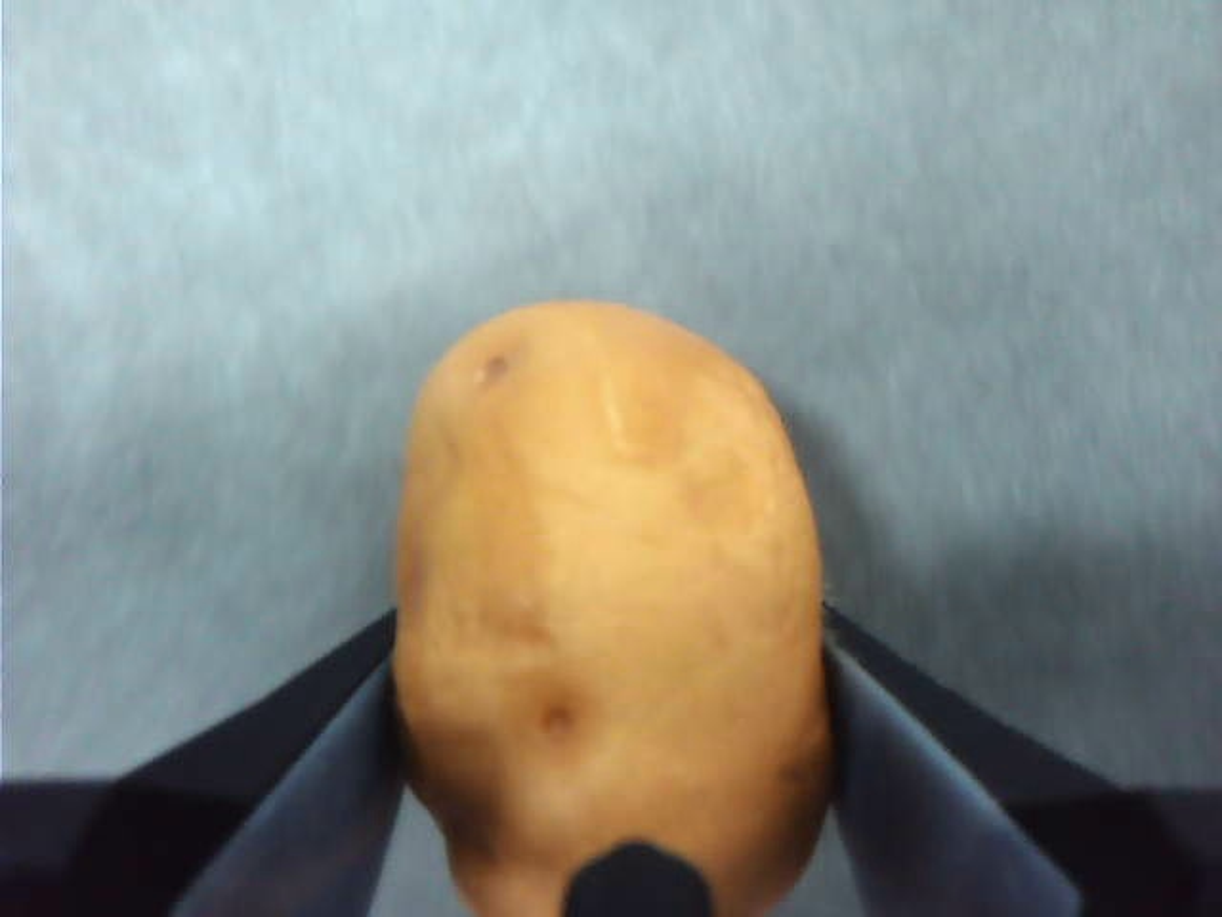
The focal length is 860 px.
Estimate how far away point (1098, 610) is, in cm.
13.6
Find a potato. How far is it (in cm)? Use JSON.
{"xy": [608, 572], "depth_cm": 9.3}
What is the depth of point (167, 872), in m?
0.084
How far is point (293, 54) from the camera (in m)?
0.179
